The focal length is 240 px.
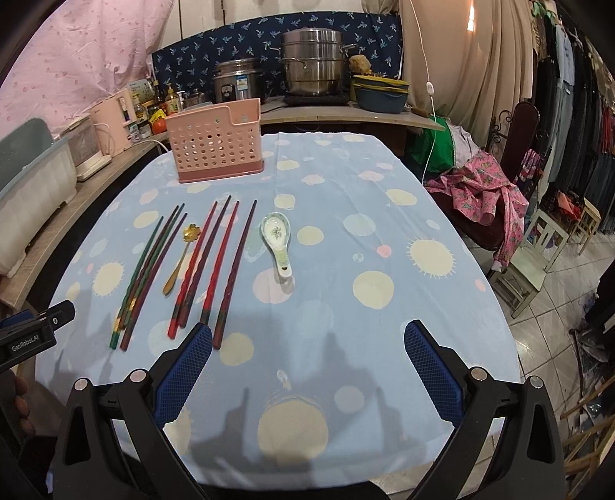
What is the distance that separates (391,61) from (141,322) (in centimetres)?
141.7

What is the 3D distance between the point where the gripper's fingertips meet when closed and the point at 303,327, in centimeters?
9.3

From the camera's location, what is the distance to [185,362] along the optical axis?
8.3 cm

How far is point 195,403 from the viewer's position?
16.0 centimetres

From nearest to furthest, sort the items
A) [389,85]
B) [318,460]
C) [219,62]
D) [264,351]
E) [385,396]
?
1. [318,460]
2. [385,396]
3. [264,351]
4. [389,85]
5. [219,62]

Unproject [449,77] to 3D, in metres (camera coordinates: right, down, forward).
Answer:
(0.763, -0.978, 0.837)

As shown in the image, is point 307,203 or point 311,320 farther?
point 307,203

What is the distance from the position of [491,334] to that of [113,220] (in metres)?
0.642

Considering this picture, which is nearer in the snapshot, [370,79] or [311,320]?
[311,320]

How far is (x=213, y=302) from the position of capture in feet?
0.778

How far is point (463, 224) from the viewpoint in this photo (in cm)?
81.2

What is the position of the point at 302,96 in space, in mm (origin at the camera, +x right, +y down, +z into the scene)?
(-28, -683, 841)

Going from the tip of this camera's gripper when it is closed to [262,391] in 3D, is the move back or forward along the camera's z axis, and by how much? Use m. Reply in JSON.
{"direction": "forward", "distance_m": 0.043}

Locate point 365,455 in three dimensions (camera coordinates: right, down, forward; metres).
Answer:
(0.043, 0.150, 0.132)

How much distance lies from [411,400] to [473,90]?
1481mm

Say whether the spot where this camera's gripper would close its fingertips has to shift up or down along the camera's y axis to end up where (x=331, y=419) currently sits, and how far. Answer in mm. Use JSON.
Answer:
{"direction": "down", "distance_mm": 89}

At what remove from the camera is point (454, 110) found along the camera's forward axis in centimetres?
99.5

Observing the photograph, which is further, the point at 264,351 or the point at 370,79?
the point at 370,79

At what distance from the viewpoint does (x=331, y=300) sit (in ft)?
0.780

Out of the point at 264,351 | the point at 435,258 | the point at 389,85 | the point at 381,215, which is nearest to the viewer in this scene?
the point at 264,351

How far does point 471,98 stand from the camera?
34.09 inches

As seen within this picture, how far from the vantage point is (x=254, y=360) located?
19.3 centimetres

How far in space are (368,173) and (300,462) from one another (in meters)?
0.455

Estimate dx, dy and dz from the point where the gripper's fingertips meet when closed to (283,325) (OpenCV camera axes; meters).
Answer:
(-0.025, 0.027, 0.090)

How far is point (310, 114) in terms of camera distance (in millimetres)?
748

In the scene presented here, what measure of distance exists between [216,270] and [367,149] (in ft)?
1.528

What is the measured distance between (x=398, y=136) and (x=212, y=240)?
2.929 feet
